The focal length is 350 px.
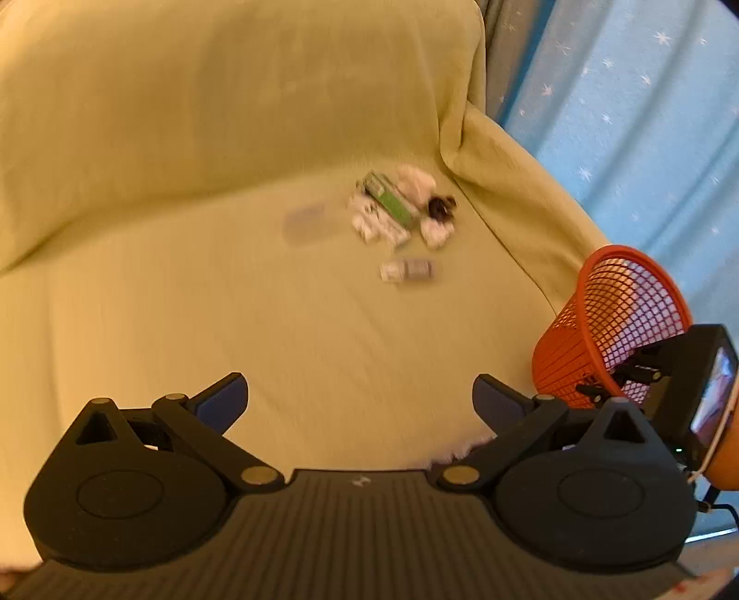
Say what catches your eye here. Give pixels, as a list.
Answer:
- blue star-patterned curtain (647, 116)

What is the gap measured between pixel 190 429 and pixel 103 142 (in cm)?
57.5

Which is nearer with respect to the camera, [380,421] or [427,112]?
[380,421]

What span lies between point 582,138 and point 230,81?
671 mm

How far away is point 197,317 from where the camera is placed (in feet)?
1.571

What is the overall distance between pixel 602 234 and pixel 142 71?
0.801 metres

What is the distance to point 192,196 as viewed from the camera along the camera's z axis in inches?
22.48

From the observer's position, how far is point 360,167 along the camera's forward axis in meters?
0.693

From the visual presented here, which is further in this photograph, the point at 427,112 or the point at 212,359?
the point at 427,112

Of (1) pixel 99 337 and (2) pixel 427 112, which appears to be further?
(2) pixel 427 112

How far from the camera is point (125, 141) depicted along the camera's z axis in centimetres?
43.0

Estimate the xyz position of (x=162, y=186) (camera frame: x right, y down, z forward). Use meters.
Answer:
(-0.360, -0.188, 0.530)

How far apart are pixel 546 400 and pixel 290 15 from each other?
22.79 inches

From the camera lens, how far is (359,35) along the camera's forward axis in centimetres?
46.4

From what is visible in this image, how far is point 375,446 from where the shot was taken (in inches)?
17.22

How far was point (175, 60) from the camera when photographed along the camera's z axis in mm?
377

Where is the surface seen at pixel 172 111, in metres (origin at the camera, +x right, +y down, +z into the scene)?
(-0.301, -0.285, 0.436)

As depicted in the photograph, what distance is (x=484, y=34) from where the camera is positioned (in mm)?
553
